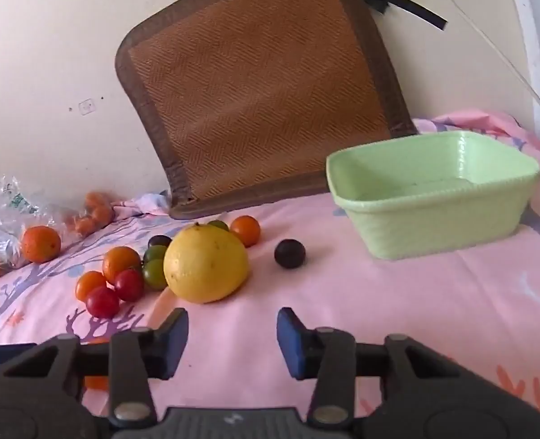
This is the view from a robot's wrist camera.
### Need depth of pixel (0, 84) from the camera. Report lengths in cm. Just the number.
49.5

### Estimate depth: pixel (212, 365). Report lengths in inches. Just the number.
7.4

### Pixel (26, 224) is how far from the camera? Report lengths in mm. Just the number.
508

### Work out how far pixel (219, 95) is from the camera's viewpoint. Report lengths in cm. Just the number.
46.7

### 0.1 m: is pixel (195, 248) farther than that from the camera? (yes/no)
Yes

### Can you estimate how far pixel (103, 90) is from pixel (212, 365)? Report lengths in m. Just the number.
0.502

